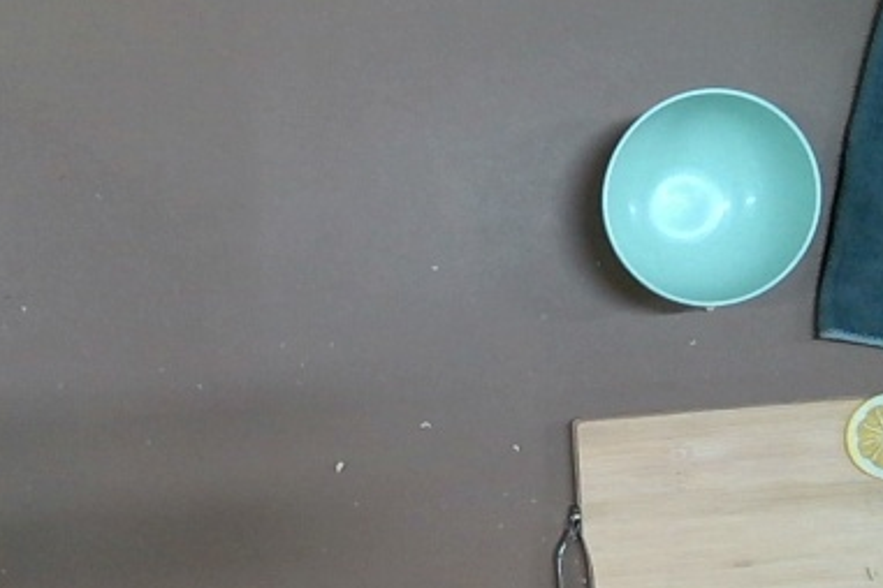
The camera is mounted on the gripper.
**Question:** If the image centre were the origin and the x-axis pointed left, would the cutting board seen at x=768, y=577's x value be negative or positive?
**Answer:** negative

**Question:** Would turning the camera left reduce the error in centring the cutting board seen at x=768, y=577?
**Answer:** no

